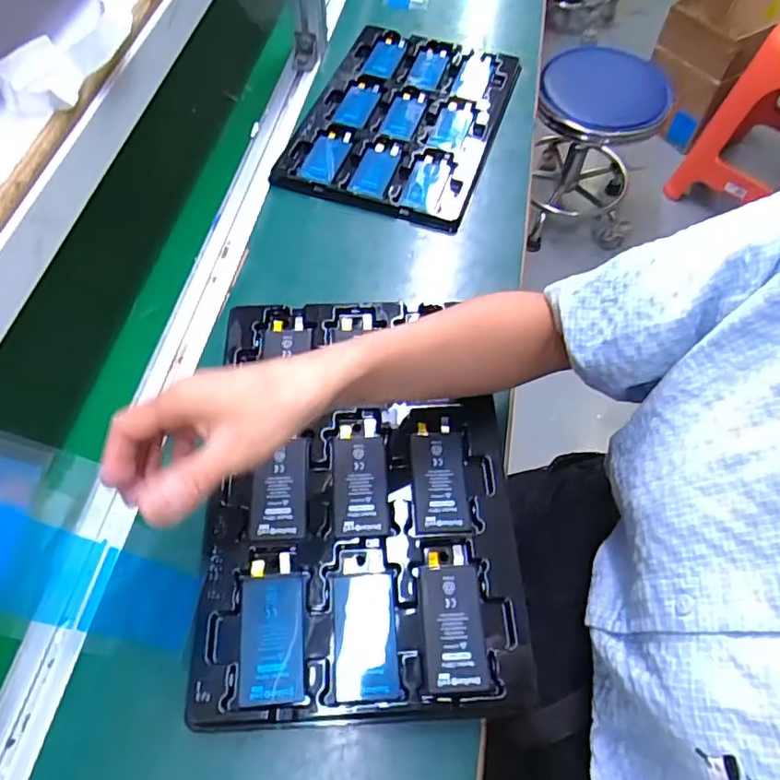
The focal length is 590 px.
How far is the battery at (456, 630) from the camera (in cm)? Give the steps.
Endpoints: (446, 565), (460, 694)
Actual span: about 9.2 cm
Span in the image = sqrt((460 - 446)^2 + (694 - 565)^2) = 130 px
Depth = focal length * actual span / span in the image = 590 * 9.2 / 130 = 41.8 cm
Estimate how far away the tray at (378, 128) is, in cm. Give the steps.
Endpoints: (308, 111), (487, 159)
Actual span: about 23.5 cm
Span in the image = sqrt((487 - 308)^2 + (159 - 111)^2) = 185 px
Depth = focal length * actual span / span in the image = 590 * 23.5 / 185 = 74.9 cm
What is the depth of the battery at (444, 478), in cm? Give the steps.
Endpoints: (436, 433), (443, 535)
Actual span: about 8.2 cm
Span in the image = sqrt((443 - 436)^2 + (535 - 433)^2) = 102 px
Depth = focal length * actual span / span in the image = 590 * 8.2 / 102 = 47.4 cm
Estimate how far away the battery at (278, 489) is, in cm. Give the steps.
Endpoints: (295, 438), (291, 540)
Actual span: about 7.9 cm
Span in the image = sqrt((295 - 291)^2 + (540 - 438)^2) = 102 px
Depth = focal length * actual span / span in the image = 590 * 7.9 / 102 = 45.7 cm
